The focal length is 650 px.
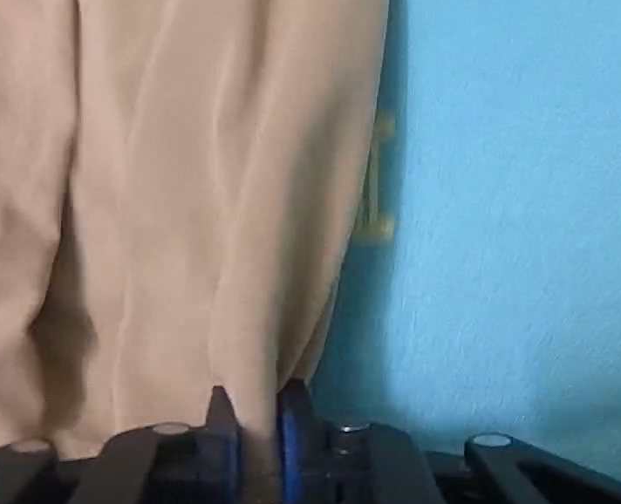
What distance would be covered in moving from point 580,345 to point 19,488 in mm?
165

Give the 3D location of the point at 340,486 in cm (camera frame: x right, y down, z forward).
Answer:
(0.5, 3.5, 9.2)

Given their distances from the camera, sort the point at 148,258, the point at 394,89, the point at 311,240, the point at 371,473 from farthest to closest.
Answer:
the point at 394,89 → the point at 148,258 → the point at 311,240 → the point at 371,473

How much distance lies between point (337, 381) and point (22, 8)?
24.0cm

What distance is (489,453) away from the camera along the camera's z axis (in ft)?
0.288

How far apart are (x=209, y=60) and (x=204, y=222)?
0.200 feet

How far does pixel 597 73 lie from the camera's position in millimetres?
212

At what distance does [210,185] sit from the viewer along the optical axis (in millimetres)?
206

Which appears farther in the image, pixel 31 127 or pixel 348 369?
pixel 31 127

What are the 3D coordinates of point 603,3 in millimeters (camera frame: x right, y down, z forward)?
(116, -96, 220)

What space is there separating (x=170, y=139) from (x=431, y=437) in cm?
12.9

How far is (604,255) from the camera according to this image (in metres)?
0.191

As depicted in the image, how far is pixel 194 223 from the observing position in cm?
20.3

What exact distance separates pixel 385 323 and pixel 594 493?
0.129 meters

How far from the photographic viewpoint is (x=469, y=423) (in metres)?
0.188

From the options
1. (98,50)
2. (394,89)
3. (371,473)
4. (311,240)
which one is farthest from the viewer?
(98,50)

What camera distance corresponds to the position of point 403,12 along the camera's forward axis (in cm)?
23.9

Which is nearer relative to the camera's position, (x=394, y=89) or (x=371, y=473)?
(x=371, y=473)

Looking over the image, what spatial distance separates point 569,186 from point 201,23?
14.2 cm

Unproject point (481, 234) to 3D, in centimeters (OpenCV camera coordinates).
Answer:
(5.6, -0.5, 20.5)

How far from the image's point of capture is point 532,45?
221 millimetres

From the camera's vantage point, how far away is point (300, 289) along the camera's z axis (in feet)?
0.569

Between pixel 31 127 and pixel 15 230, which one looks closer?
pixel 15 230
